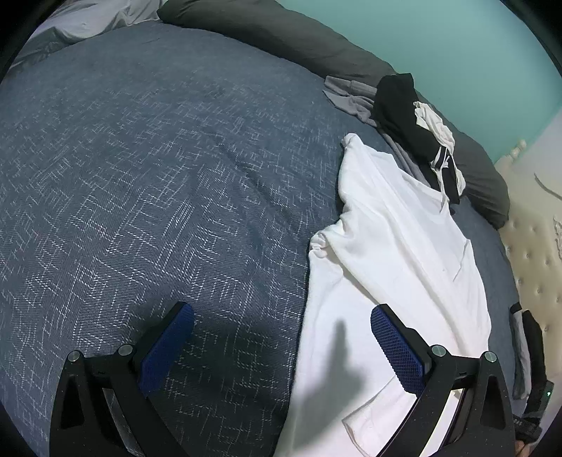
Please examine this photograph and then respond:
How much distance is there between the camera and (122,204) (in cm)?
11.7

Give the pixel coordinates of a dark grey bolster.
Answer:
(281,35)

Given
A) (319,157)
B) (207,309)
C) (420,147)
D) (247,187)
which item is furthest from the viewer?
(420,147)

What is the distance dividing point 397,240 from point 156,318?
23.7 cm

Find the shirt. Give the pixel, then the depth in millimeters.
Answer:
(397, 246), 217 millimeters

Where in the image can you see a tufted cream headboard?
(534, 246)

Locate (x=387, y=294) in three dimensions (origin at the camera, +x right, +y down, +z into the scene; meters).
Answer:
(0.096, 0.048, 0.179)

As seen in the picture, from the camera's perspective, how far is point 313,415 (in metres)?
0.104

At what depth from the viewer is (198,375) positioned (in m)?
0.093

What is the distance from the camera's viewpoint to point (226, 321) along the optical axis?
116mm

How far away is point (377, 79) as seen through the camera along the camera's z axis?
499 millimetres

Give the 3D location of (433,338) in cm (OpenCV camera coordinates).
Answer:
(16.8, 10.7, 18.1)

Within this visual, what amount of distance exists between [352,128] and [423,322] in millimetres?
366

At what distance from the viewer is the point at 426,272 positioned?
0.225m

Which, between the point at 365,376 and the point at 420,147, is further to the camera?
the point at 420,147

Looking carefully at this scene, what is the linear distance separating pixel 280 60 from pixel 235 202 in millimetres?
565

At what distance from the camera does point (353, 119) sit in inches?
16.43

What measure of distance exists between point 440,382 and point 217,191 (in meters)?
0.171

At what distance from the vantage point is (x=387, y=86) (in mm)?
464

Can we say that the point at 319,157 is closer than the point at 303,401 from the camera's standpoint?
No
